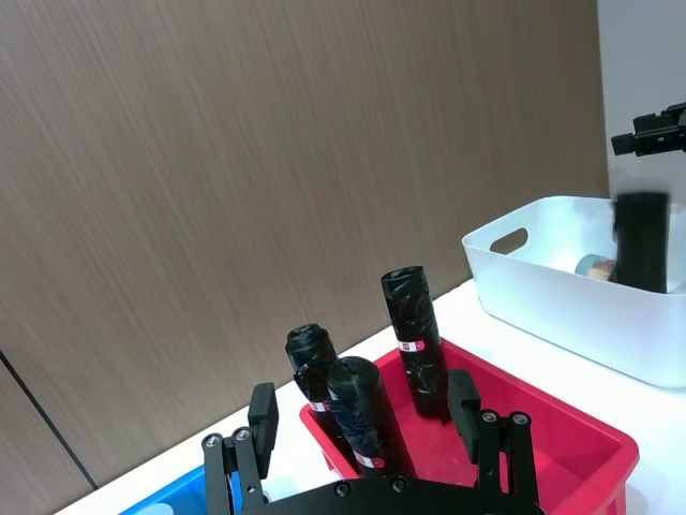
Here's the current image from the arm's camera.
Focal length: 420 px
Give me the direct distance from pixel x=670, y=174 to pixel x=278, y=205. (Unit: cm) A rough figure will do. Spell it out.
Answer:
Seventy centimetres
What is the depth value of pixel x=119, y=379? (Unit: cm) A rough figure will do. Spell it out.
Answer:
Fifty-one centimetres
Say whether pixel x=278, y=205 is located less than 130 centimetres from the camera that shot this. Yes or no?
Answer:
Yes
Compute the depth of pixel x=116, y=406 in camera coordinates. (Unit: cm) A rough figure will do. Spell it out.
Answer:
Fifty-two centimetres
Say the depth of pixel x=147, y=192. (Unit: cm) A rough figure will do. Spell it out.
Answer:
Forty-nine centimetres
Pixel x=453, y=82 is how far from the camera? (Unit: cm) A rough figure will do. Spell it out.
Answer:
Sixty-five centimetres
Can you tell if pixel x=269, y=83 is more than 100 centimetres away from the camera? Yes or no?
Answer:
No
